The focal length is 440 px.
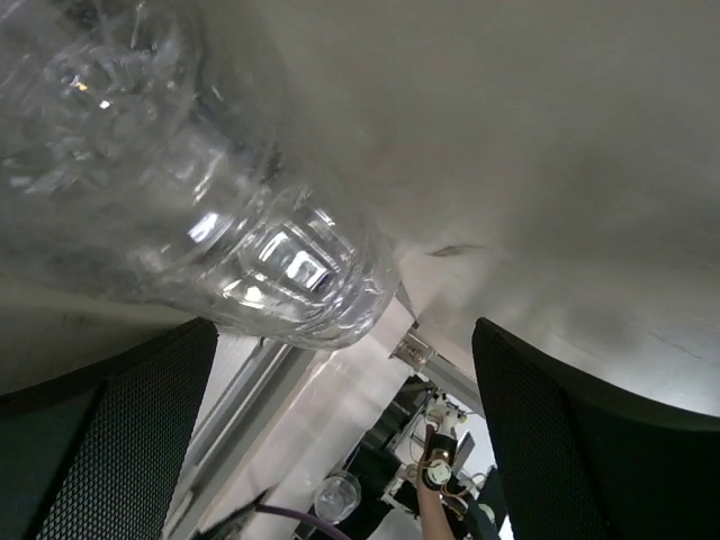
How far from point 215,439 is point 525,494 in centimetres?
21.7

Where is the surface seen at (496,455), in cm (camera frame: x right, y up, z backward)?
(3.8, -4.9, -12.1)

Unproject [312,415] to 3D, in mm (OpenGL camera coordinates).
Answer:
(-39, -111, -352)

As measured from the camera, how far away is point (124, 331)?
0.388 ft

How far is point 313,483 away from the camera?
1.962ft

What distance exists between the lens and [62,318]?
0.099 m

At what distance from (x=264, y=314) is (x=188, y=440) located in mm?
53

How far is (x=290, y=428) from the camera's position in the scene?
321mm

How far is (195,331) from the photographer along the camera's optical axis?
133mm

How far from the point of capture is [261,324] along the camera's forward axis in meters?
0.171

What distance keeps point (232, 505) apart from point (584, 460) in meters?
0.297

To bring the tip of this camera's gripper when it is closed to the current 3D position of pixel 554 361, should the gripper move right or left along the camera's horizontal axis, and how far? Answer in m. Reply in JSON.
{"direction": "right", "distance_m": 0.053}

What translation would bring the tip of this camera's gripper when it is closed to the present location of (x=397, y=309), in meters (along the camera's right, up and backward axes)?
(0.039, -0.012, -0.236)

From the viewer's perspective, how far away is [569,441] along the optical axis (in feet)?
0.263

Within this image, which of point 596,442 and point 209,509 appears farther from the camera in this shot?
point 209,509

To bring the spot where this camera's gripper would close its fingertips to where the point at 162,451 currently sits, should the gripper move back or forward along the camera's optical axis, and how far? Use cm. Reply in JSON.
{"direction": "back", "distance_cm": 3.8}

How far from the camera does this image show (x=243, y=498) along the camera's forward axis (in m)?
0.327

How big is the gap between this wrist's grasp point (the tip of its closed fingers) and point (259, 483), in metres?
0.248

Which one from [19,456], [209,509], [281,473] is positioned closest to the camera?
[19,456]

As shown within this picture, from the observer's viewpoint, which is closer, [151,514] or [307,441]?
[151,514]

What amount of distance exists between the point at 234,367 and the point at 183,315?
0.057 m

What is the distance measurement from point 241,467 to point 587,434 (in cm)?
25.7

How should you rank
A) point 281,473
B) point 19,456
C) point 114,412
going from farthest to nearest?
1. point 281,473
2. point 114,412
3. point 19,456

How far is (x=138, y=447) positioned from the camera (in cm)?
10.0

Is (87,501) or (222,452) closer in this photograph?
(87,501)

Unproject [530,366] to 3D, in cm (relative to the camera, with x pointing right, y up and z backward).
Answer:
(3.9, -2.1, -10.1)

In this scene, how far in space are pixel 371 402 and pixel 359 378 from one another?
0.187 meters
